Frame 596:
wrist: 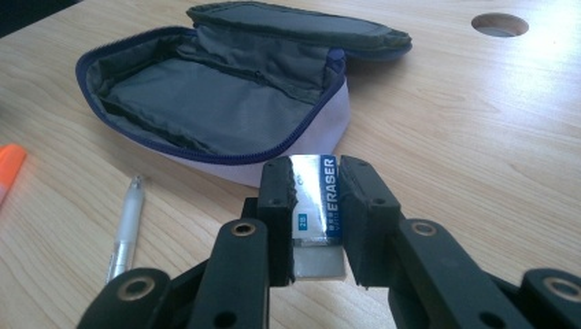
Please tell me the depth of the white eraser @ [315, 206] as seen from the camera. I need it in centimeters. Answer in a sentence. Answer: It's roughly 9.5 cm from the lens.
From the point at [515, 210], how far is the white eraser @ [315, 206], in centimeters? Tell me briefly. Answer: roughly 14.4 cm
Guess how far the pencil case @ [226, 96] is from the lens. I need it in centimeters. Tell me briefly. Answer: 25.4 cm or so.
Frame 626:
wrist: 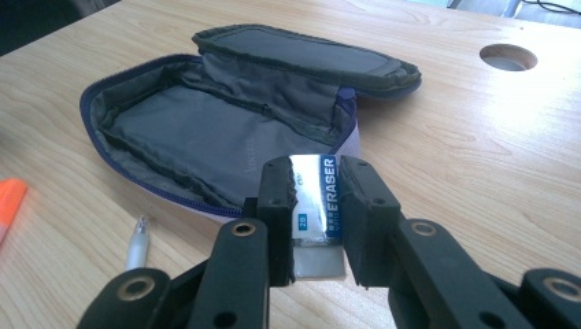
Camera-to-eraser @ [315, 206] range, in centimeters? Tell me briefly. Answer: 9.6 cm from the camera.
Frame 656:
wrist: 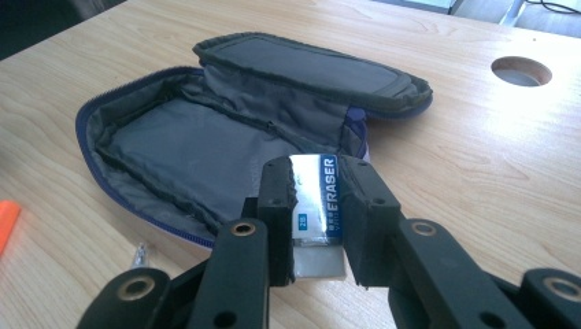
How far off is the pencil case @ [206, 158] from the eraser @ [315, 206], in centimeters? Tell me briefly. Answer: roughly 15.8 cm
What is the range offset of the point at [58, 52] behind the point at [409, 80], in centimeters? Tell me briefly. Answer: 14.1 cm.
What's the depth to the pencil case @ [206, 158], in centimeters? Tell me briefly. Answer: Maybe 23.5 cm.
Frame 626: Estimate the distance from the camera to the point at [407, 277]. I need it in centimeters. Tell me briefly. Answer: Close to 6.9 cm.
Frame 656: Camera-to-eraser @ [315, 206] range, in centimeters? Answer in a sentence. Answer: It's 9.7 cm away.
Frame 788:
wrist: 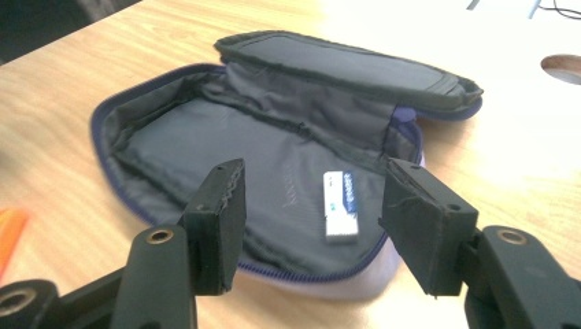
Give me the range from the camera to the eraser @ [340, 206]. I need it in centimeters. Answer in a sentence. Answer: It's roughly 16.9 cm from the lens.
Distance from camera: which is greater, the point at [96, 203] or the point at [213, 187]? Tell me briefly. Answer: Farther: the point at [96, 203]
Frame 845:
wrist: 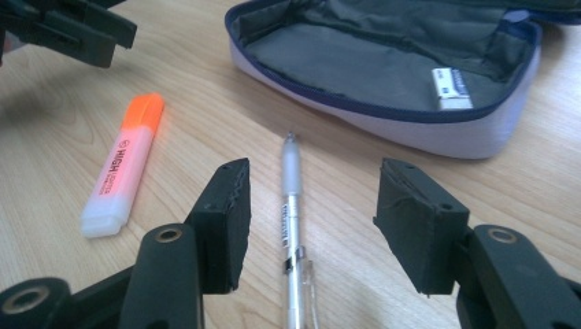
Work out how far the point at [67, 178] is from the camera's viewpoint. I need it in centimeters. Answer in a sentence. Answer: It's roughly 20.7 cm from the lens.
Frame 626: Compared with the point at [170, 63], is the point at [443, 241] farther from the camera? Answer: No
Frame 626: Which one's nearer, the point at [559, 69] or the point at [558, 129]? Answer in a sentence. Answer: The point at [558, 129] is in front.
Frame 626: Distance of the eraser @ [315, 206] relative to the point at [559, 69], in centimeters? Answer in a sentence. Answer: My estimate is 31.9 cm.
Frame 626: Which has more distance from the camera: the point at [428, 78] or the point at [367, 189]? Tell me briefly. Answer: Farther: the point at [428, 78]
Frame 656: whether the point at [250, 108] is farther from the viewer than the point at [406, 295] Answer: Yes
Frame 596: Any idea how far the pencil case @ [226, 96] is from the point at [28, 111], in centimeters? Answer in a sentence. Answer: They're about 20.1 cm apart.
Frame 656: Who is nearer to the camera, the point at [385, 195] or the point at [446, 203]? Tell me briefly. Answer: The point at [385, 195], by the look of it.
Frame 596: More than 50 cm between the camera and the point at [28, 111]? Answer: No
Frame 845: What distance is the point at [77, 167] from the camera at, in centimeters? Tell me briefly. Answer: Roughly 21.3 cm.
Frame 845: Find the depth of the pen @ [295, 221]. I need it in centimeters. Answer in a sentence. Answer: The pen @ [295, 221] sits about 15.4 cm away.
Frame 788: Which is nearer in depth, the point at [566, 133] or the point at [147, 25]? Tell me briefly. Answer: The point at [566, 133], it seems.
